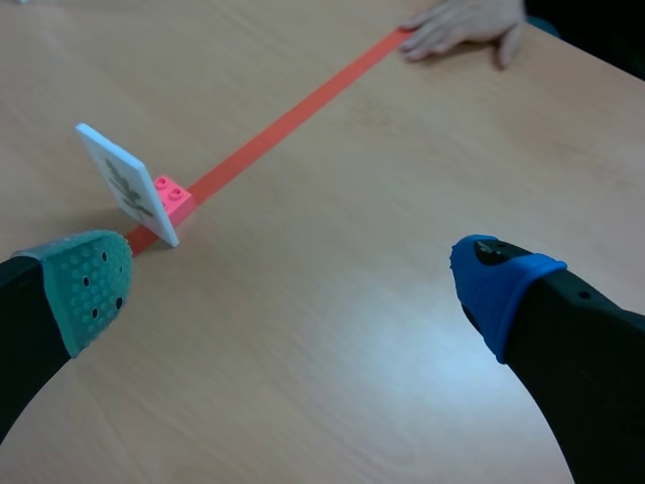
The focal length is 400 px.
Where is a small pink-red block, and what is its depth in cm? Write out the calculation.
Location: (177, 202)
Endpoints: (165, 176), (185, 217)
Apparent span = √((185 - 165)² + (217 - 176)²) = 46 px
Real span ≈ 3.7 cm
Depth = focal length × real span / apparent span = 400 × 3.7 / 46 = 32.2 cm
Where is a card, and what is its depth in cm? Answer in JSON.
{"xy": [126, 176], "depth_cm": 25.8}
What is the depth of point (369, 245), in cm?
32.7
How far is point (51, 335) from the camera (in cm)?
8.9
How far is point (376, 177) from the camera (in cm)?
36.1
